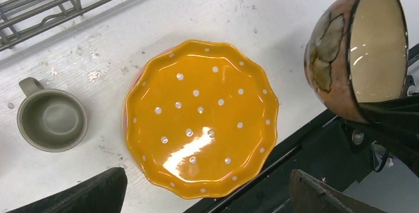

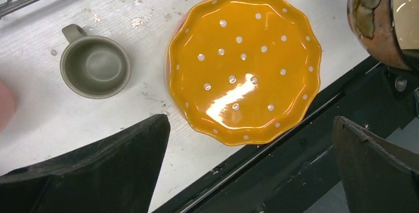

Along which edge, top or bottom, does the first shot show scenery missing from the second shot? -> top
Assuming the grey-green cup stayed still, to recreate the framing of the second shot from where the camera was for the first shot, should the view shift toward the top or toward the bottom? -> toward the bottom
